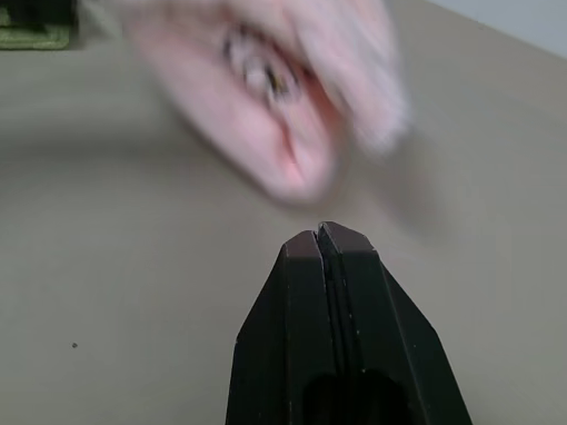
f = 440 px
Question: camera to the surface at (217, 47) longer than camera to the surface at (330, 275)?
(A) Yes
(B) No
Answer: A

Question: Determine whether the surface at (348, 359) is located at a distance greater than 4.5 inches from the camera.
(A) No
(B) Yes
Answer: A

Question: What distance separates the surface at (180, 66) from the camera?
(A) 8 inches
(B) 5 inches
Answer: A

